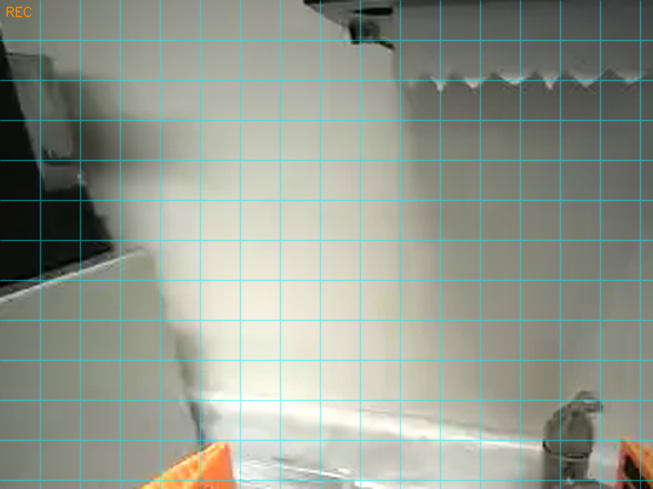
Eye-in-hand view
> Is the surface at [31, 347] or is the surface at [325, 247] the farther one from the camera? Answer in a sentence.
It would be the surface at [325, 247].
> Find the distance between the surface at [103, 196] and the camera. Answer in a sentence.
It's roughly 71.3 centimeters from the lens.
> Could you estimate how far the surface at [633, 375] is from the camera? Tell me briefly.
Estimated at 47.3 centimeters.
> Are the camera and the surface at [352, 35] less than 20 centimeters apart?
No
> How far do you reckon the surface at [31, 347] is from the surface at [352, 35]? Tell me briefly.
Around 38.3 centimeters, point to point.
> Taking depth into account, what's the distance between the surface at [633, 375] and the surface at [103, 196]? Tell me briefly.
About 68.7 centimeters, straight-line.
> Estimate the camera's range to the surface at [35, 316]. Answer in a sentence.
The camera is 48.7 centimeters from the surface at [35, 316].
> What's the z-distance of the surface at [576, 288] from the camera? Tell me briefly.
Depth: 48.3 centimeters.
